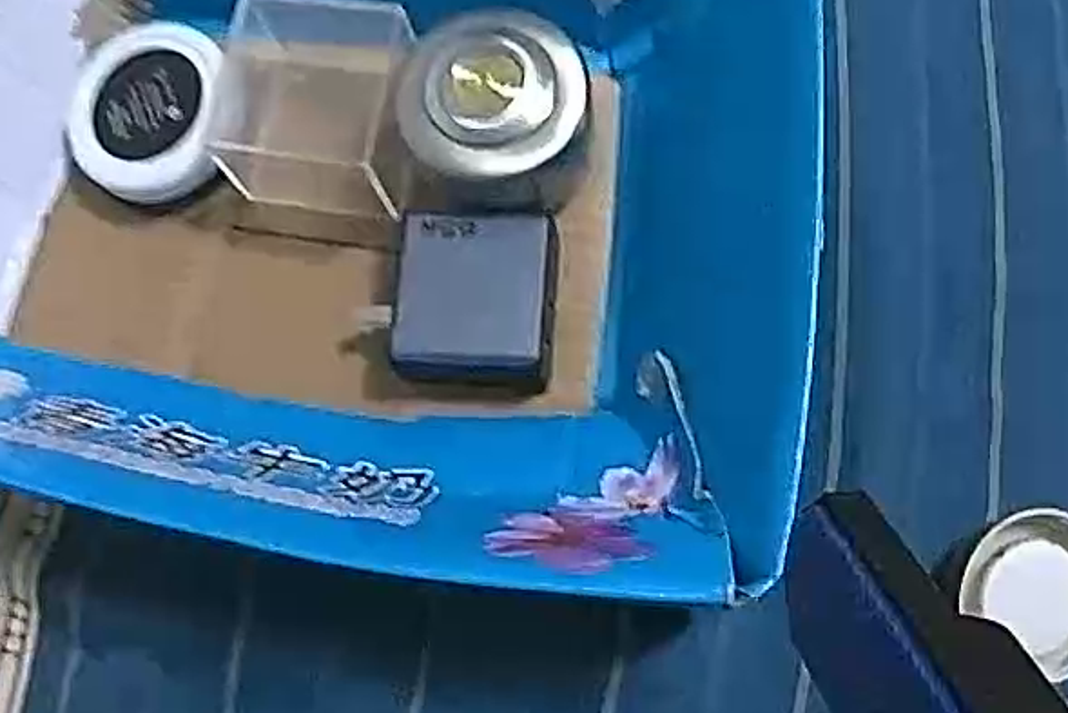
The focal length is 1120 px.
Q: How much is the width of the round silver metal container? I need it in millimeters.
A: 66
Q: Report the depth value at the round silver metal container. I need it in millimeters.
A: 379
